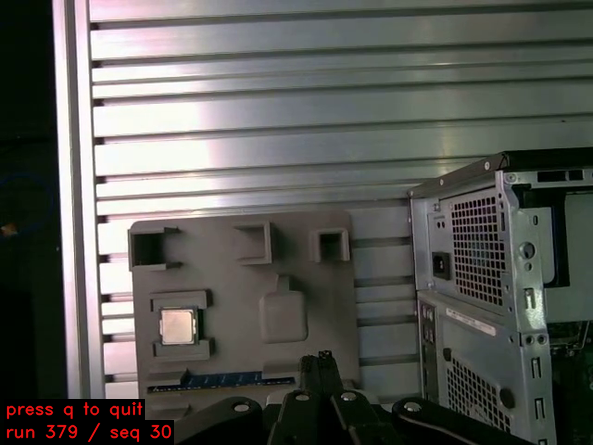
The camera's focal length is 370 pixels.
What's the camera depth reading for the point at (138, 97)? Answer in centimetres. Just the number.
37.5
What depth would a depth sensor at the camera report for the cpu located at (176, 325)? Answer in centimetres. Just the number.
34.7
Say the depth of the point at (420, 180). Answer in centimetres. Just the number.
37.7
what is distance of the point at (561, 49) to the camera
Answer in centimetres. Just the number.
38.6
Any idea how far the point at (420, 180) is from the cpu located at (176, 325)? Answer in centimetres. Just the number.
28.1
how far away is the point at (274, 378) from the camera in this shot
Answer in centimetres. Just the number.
33.7
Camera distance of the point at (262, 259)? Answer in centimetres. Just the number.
32.5
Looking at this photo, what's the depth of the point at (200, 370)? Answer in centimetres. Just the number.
35.9
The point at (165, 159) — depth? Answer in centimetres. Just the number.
37.3
